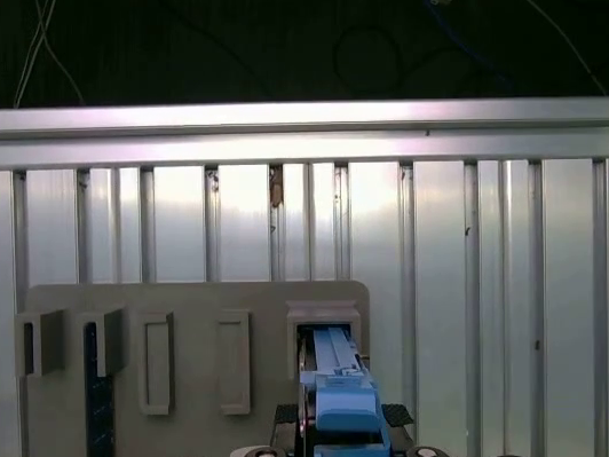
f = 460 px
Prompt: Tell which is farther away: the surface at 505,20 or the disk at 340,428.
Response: The surface at 505,20

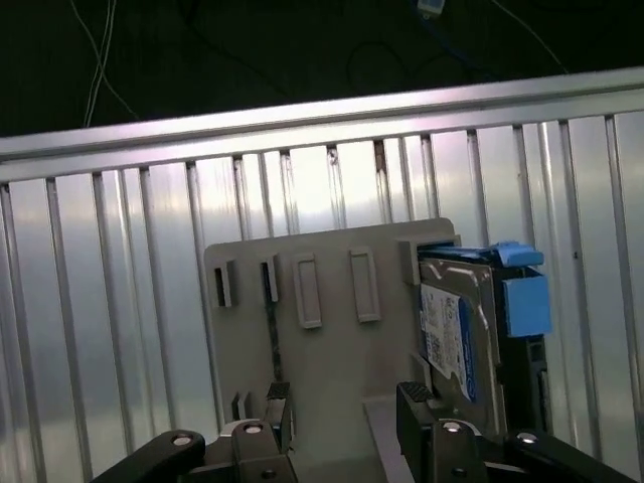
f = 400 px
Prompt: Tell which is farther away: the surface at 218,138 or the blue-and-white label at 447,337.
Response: The surface at 218,138

